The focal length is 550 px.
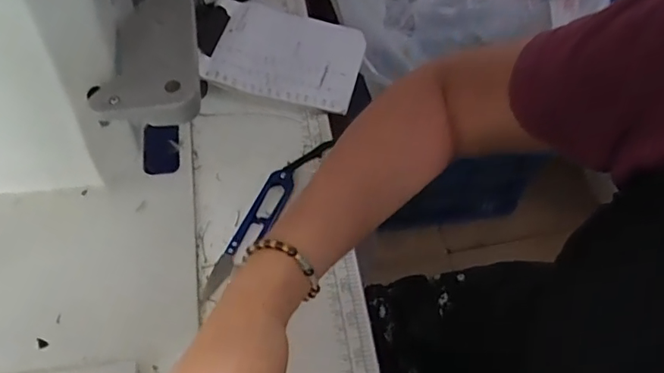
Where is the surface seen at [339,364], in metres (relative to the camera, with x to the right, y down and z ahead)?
(0.005, 0.119, 0.366)

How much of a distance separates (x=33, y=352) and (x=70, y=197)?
0.121 m

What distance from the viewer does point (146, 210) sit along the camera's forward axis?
1.398 feet

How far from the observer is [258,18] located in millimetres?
521

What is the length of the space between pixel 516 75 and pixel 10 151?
1.098 ft

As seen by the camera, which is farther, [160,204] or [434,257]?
[434,257]

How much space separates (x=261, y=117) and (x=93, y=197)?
152 mm

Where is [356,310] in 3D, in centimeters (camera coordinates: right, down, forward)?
(1.7, 8.7, 38.4)

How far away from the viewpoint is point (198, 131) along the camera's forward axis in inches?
18.92

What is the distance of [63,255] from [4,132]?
9.9 centimetres

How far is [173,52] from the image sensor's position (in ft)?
1.238

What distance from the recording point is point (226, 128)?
47.6 cm

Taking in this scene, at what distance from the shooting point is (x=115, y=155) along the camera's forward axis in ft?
1.394

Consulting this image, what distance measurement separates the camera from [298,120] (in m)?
0.476

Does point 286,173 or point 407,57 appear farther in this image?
point 407,57

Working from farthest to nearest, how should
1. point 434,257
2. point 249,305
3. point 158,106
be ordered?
point 434,257 > point 158,106 > point 249,305

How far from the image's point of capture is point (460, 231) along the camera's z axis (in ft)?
4.484

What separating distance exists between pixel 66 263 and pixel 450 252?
111.0cm

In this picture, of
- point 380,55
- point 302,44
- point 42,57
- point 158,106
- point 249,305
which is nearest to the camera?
point 249,305

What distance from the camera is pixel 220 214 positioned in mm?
431

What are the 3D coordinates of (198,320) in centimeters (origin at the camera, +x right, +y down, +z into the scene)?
(-9.4, 9.4, 38.4)

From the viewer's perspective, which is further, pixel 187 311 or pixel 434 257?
pixel 434 257

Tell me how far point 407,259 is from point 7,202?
1045 mm
